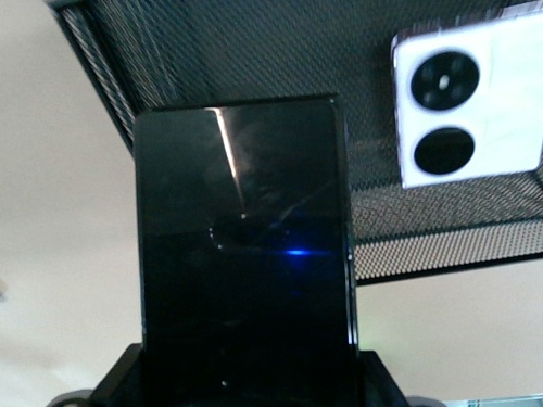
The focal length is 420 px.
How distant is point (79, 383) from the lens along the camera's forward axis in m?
0.68

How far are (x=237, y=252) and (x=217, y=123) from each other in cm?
4.4

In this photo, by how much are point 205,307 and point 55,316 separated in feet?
1.68

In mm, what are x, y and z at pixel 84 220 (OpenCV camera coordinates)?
(-201, 19, 456)

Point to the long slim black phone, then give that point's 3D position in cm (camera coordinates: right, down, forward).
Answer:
(245, 263), at (-0.8, 2.0, 14.1)

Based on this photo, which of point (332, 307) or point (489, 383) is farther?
point (489, 383)

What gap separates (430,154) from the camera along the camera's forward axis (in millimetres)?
230

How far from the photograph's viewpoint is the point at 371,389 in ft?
0.40

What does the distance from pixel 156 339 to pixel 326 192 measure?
0.248 ft

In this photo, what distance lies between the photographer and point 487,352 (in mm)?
586

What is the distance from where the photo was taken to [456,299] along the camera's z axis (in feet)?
1.69

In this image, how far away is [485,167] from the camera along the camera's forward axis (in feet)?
0.77

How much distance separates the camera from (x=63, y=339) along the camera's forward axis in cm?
60.0

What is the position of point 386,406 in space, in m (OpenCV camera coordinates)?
(0.031, 0.055, 0.111)

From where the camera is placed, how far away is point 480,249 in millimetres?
266

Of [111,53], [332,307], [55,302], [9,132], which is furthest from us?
[55,302]

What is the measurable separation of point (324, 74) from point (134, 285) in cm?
34.7

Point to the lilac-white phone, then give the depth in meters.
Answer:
[478,92], 0.205 meters

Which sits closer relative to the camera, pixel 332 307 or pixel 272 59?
pixel 332 307
